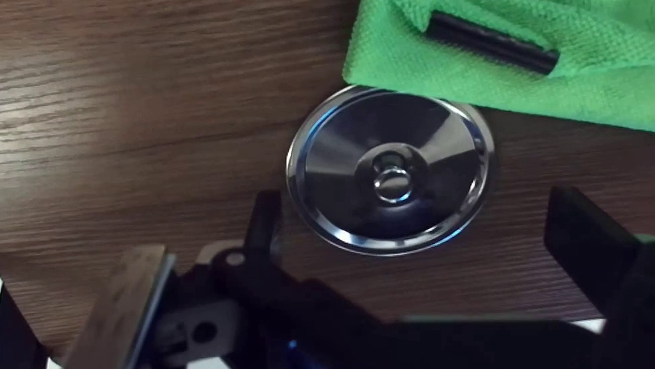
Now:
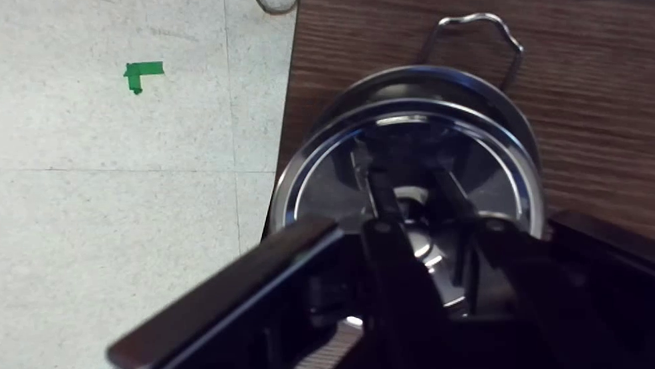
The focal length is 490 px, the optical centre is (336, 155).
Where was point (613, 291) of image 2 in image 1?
on the gripper
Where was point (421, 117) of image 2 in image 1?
moved
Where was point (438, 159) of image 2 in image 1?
moved
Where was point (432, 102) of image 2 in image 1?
moved
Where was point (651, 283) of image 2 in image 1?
on the gripper
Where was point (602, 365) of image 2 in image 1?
on the gripper
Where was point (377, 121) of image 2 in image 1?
moved
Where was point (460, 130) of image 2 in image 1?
moved
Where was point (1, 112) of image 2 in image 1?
out of view
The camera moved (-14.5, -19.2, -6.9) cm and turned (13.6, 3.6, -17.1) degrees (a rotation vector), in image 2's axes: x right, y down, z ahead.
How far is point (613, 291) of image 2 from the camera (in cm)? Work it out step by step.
In image 1: it moves with the camera, so can't triangulate
Depth by eye ≈ 11.3 cm
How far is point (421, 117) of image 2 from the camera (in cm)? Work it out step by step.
In image 1: it moved, so can't triangulate
Depth by eye ≈ 16.7 cm
